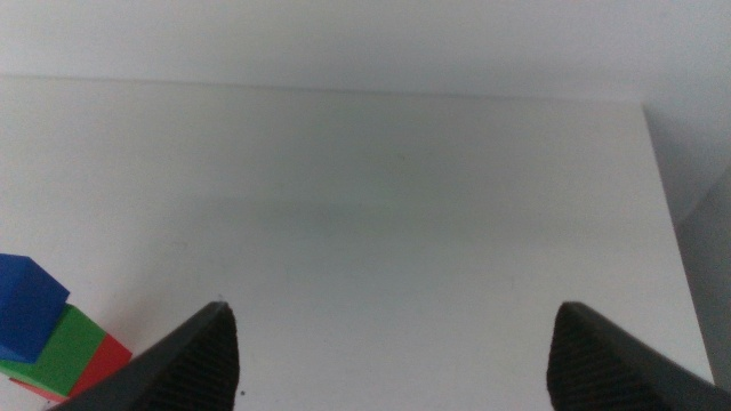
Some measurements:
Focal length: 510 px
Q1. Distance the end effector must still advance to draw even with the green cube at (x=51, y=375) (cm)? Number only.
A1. 16.8

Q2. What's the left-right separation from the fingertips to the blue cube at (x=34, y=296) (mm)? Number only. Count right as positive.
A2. -203

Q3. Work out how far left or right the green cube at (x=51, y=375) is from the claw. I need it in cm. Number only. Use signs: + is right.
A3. -20.4

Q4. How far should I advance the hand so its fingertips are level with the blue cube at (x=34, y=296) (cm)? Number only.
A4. 16.8

